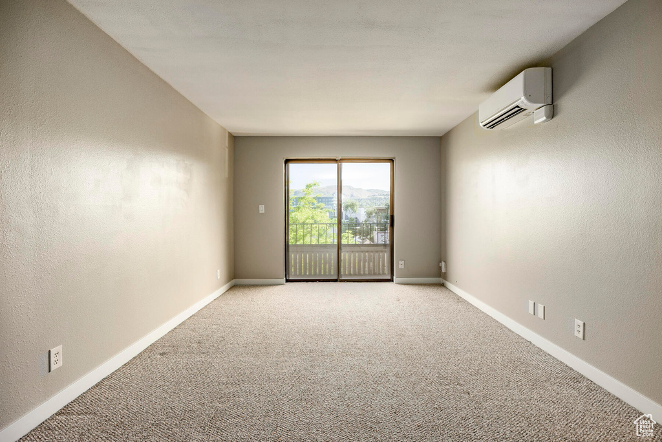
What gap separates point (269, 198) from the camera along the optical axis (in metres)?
5.11

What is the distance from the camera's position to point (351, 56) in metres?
2.47

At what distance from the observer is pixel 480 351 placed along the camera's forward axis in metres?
2.58

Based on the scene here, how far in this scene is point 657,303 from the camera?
171 centimetres

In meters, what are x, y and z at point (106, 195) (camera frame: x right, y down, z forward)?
(-1.48, -0.17, 2.22)

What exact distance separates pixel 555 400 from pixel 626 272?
83cm

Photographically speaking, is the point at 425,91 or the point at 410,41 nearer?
the point at 410,41

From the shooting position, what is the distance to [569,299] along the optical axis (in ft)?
7.68

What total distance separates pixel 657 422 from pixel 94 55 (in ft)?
12.3

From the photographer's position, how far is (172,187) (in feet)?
10.3

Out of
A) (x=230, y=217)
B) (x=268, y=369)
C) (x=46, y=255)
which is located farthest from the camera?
(x=230, y=217)

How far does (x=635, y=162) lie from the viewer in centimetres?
182

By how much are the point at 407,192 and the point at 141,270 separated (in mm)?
3767

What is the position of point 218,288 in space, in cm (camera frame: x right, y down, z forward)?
(-148, 89, 443)

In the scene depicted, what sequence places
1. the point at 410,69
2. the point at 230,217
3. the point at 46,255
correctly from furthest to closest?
the point at 230,217
the point at 410,69
the point at 46,255

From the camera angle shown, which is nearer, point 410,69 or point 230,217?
point 410,69

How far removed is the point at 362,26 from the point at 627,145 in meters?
1.67

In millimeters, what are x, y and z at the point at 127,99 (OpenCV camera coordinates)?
(-1474, -881, 2432)

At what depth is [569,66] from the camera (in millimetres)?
2316

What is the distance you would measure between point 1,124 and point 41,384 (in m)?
1.29

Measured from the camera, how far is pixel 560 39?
2.27 metres

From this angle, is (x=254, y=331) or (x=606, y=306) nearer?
(x=606, y=306)

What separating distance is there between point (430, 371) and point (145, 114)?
2.86 meters
